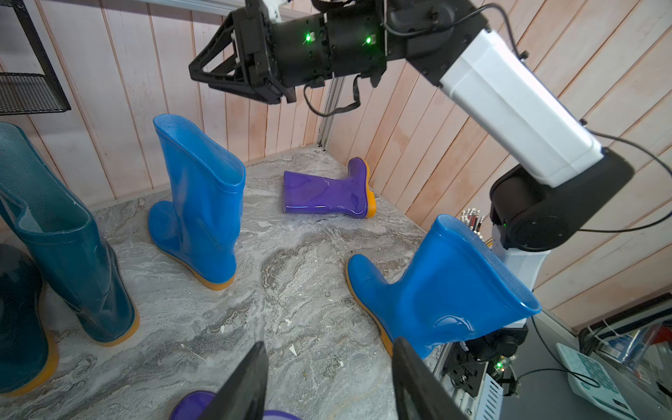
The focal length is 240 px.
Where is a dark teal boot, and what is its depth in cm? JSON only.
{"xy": [101, 301], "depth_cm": 27.7}
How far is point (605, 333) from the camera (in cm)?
60.4
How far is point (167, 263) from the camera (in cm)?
46.6
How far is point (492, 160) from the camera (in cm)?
65.8
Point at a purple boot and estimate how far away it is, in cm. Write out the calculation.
Pixel: (313, 194)
Edge pixels: (284, 187), (368, 187)
Span in pixels = 368 - 284 = 84 px
Physical span: about 25.1 cm
Depth = focal length * physical span / span in pixels = 240 * 25.1 / 84 = 71.7 cm
